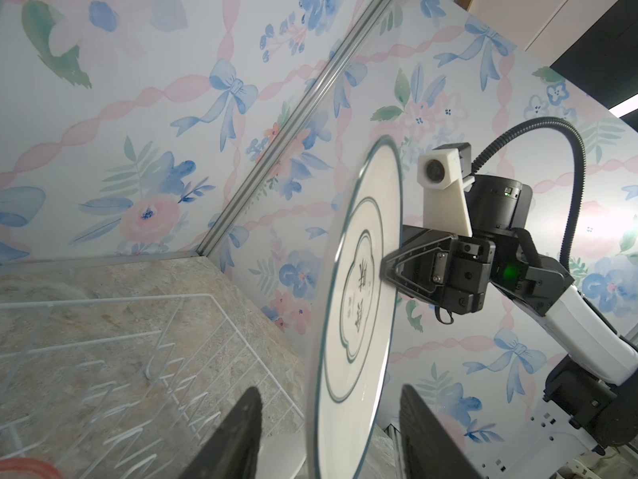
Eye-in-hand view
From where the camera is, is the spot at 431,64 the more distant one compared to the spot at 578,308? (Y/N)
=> Y
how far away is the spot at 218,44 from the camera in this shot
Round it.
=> approx. 46 cm
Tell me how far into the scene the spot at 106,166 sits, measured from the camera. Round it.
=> approx. 44 cm
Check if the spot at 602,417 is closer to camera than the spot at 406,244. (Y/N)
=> N
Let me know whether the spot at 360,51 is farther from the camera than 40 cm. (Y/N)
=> Y
